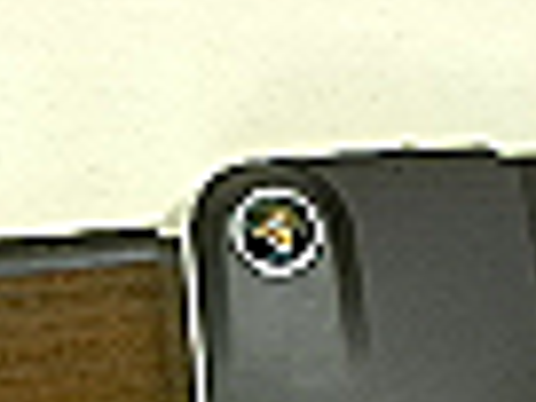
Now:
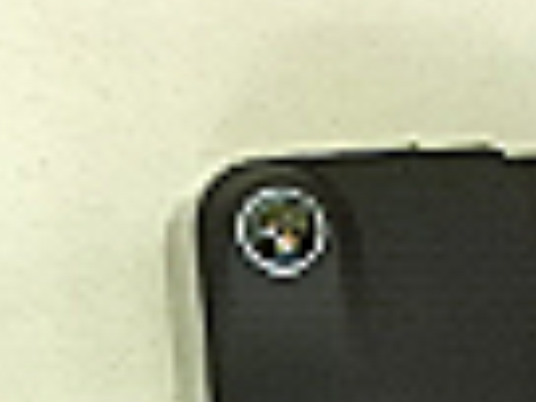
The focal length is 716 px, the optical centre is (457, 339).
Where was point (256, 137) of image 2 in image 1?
[250, 139]
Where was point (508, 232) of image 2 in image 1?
[504, 232]
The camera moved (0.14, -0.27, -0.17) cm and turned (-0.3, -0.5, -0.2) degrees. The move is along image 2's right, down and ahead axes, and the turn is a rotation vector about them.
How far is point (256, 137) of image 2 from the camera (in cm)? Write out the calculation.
Match in image 1: (250, 139)
Lens distortion: small
Without the rotation = (250, 139) rotated by (0.3, 0.5, 0.2) degrees = (257, 135)
Disparity in y = 135 - 137 = -2 px, too small to triangulate
Estimated depth ≈ 72.0 cm
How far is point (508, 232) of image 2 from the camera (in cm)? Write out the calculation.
Match in image 1: (504, 232)
Lens distortion: small
Without the rotation = (504, 232) rotated by (0.3, 0.5, 0.2) degrees = (511, 228)
Disparity in y = 228 - 232 = -4 px, too small to triangulate
Estimated depth ≈ 48.4 cm
